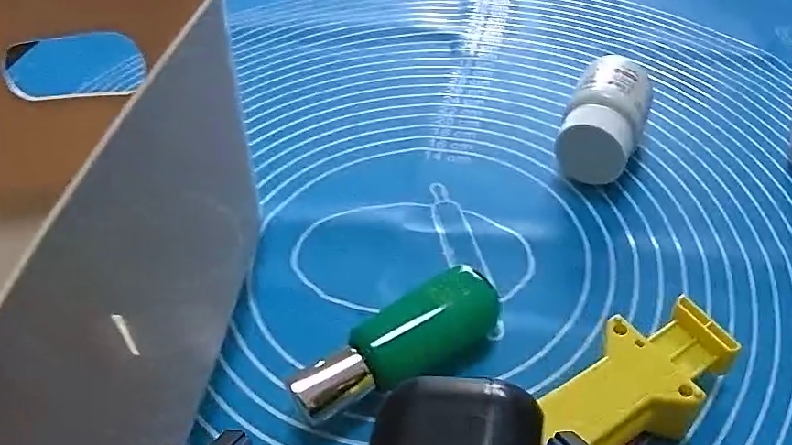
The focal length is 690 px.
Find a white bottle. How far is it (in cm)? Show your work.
Location: (604, 118)
Opposite edges: (567, 106), (639, 135)
Apparent span = sqrt((639 - 567)**2 + (135 - 106)**2) = 78 px
True span ~ 3.4 cm
Depth = focal length * true span / apparent span = 690 * 3.4 / 78 = 30.1 cm
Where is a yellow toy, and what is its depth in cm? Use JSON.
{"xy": [640, 387], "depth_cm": 19.9}
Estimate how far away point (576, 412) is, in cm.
19.5
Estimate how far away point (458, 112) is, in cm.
34.1
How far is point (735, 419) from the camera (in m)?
0.215
